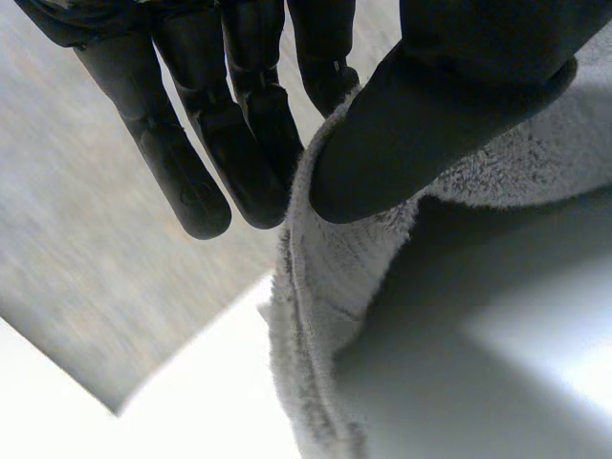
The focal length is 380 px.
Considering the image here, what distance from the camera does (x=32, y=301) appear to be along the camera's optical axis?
21.08 inches

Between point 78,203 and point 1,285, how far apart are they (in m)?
0.158

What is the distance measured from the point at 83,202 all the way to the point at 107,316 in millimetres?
172

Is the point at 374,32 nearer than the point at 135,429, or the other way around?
the point at 135,429

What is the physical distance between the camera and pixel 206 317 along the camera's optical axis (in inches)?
23.20

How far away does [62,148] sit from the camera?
0.519 m

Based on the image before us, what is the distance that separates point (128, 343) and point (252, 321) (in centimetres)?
23.7

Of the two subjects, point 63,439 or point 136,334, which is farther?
point 136,334

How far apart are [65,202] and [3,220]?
0.275 feet

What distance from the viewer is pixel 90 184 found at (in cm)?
53.2

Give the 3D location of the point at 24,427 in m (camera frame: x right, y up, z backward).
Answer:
(-0.317, -0.220, -0.419)

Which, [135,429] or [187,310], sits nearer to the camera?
[135,429]

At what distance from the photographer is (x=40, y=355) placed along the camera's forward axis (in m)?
0.527

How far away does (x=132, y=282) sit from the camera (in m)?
0.561

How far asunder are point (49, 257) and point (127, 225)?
0.383ft

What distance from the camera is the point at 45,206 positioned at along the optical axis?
524 mm

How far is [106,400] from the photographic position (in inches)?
22.30

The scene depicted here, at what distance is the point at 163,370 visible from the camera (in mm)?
557

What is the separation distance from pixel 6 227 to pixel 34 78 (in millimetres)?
207

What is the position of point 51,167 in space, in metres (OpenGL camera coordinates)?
(-0.357, 0.091, -0.519)

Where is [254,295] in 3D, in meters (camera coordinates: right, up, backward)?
(-0.077, -0.093, -0.554)
